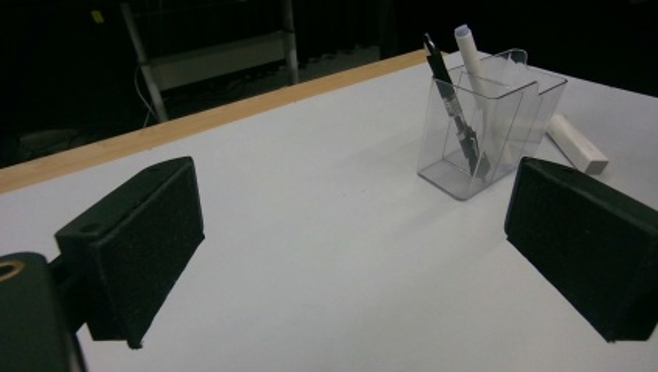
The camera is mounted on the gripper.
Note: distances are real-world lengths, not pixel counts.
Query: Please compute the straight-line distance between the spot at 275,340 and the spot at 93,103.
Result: Best guess: 186.2 centimeters.
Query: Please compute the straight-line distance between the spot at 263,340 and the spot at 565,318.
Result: Best guess: 19.8 centimeters.
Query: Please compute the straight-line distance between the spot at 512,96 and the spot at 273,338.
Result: Best guess: 24.6 centimeters.
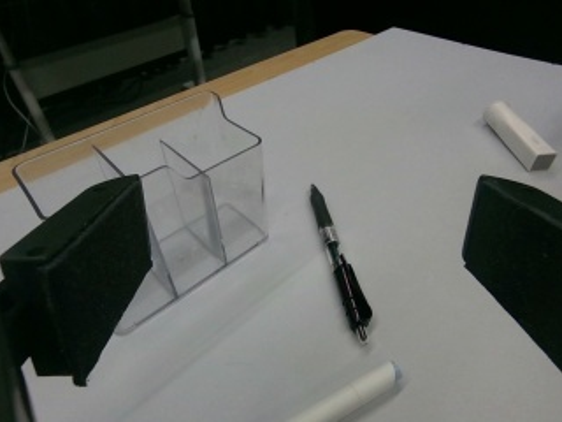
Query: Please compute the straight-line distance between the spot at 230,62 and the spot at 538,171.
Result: Best guess: 231.3 centimeters.
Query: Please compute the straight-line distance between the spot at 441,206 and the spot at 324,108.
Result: Best guess: 19.8 centimeters.
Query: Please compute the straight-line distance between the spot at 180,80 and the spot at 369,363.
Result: Best guess: 226.4 centimeters.
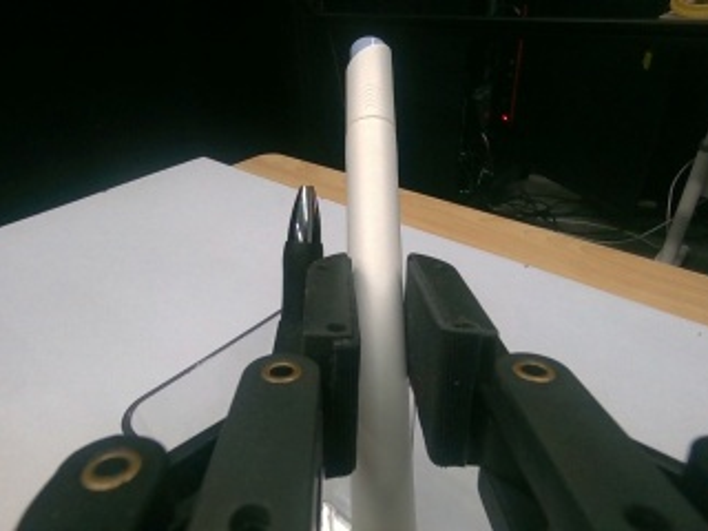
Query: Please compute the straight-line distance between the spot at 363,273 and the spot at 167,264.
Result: Best guess: 29.9 centimeters.
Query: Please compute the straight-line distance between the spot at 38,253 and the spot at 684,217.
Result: Best guess: 165.6 centimeters.
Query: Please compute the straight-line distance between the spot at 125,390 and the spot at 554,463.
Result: Best guess: 25.1 centimeters.
